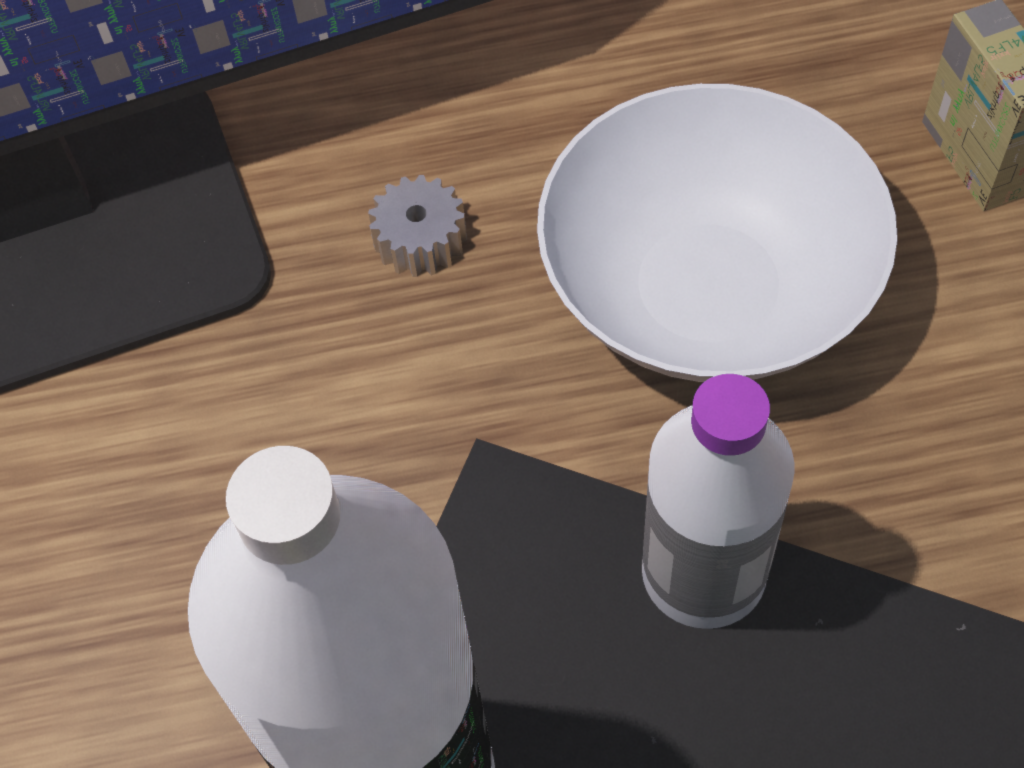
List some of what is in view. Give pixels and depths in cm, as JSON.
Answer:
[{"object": "bowl", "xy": [716, 231], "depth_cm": 83.7}]

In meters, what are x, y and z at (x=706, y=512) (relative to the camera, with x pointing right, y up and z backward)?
(0.080, -0.053, -0.625)

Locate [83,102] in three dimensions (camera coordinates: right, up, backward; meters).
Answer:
(-0.216, 0.142, -0.770)

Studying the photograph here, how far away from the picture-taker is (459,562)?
75.2 centimetres

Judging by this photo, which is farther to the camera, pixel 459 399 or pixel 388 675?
pixel 459 399

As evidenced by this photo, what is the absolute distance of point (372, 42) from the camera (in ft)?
3.023

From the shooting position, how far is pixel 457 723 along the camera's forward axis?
55.0 cm

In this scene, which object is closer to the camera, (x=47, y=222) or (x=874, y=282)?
(x=874, y=282)

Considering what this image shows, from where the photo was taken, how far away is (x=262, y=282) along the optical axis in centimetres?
82.9

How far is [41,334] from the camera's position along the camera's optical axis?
32.20 inches

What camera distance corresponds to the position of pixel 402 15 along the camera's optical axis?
80.2 centimetres

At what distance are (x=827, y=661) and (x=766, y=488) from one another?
0.137m

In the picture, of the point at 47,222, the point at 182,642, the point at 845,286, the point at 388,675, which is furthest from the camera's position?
the point at 47,222

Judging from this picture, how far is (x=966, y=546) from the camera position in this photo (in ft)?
2.442

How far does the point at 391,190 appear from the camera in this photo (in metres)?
0.838

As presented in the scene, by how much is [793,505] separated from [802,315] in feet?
0.347

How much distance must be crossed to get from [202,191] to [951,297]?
416mm

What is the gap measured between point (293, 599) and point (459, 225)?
1.359 feet
